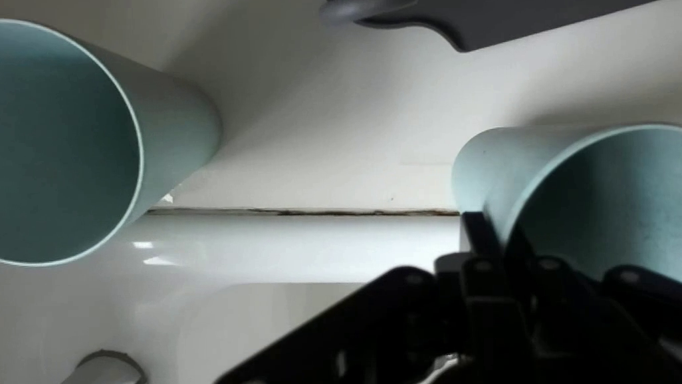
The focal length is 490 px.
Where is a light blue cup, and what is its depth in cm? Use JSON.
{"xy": [97, 131], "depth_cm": 26.7}
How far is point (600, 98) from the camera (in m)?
0.296
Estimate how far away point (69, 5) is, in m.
0.283
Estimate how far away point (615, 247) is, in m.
0.197
